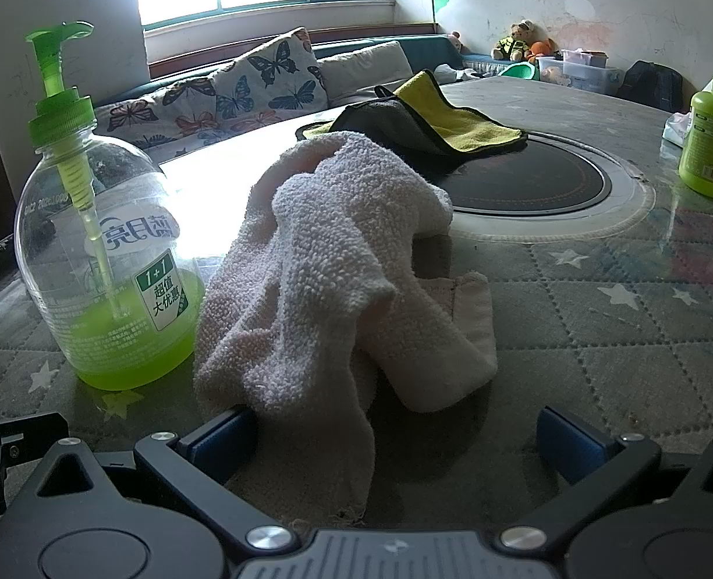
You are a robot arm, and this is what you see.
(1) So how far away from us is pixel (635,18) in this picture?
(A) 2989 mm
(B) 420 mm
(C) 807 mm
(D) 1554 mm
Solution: D
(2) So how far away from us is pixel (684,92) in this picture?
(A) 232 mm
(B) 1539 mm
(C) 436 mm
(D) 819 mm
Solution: B
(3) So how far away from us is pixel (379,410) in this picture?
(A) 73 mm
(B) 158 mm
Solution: B
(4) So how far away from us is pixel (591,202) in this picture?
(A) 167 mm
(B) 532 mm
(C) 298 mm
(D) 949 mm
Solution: C
